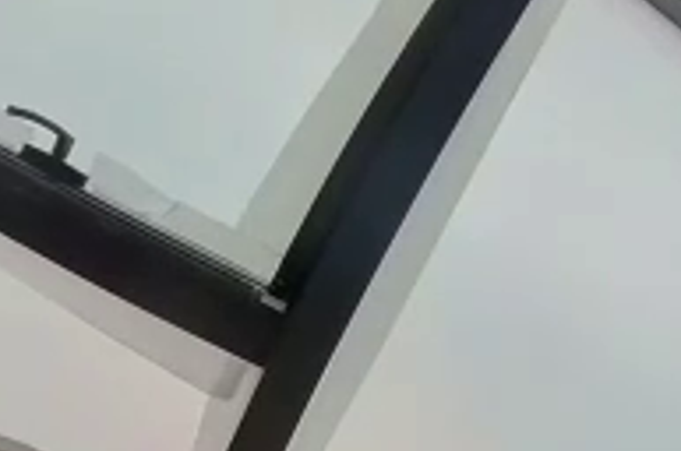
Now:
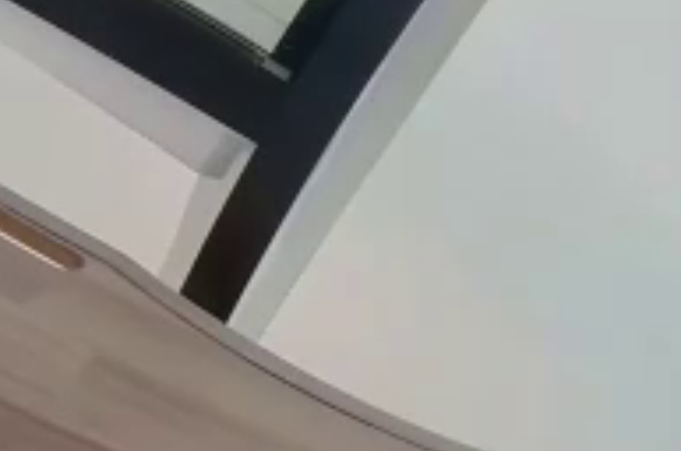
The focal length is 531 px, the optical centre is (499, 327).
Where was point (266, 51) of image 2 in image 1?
[263, 283]
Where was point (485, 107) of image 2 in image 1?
[464, 304]
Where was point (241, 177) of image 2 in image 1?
[250, 403]
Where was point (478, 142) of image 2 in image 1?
[461, 336]
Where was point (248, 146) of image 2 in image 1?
[254, 370]
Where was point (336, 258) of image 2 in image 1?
out of view
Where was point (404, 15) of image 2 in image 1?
[382, 244]
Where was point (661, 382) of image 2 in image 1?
out of view
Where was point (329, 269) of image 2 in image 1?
out of view
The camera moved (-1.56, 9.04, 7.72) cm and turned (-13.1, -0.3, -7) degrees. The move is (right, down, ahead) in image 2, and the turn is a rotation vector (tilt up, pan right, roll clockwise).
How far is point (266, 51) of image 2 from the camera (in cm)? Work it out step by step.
Same point in image 1: (263, 283)
Lens distortion: too large to triangulate
Depth ≈ 60.4 cm
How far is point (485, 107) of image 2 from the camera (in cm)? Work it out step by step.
Same point in image 1: (464, 304)
Lens distortion: too large to triangulate
Depth ≈ 76.6 cm
